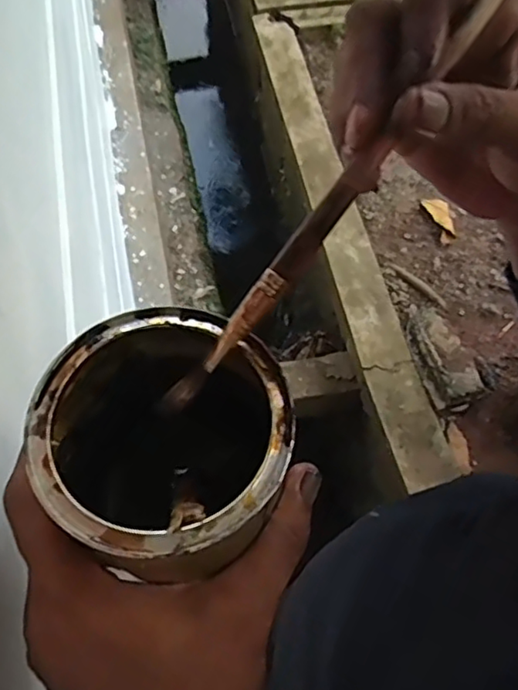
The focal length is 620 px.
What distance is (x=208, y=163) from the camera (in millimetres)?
2479

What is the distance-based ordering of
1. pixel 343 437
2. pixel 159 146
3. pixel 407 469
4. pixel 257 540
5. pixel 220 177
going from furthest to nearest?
1. pixel 220 177
2. pixel 159 146
3. pixel 343 437
4. pixel 407 469
5. pixel 257 540

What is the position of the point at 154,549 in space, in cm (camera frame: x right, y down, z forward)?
(-3.5, 6.8, 21.1)

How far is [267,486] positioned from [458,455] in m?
1.28

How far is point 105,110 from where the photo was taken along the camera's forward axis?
2023 millimetres

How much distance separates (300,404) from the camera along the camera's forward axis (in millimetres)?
1620

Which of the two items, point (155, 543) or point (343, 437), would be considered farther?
point (343, 437)

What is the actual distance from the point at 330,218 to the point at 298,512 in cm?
12.1

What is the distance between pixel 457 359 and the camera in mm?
1495

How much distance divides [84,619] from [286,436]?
0.327 feet

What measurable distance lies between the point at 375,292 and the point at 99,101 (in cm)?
113.8

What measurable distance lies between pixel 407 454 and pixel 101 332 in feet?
4.08

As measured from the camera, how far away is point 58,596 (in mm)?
233

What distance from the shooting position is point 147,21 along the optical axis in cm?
259.6

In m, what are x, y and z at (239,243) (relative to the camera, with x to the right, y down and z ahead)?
(-0.080, -0.421, 2.496)

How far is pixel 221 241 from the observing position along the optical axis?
2402 millimetres

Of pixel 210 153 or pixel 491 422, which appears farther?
pixel 210 153

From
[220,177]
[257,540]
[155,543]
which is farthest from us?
[220,177]

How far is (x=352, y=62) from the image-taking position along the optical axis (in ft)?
0.79

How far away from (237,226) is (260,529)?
7.542ft

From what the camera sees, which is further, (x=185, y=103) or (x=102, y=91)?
(x=185, y=103)

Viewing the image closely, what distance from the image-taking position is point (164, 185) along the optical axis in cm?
212.2

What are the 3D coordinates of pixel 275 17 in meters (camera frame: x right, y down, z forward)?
(0.056, -1.143, 2.086)
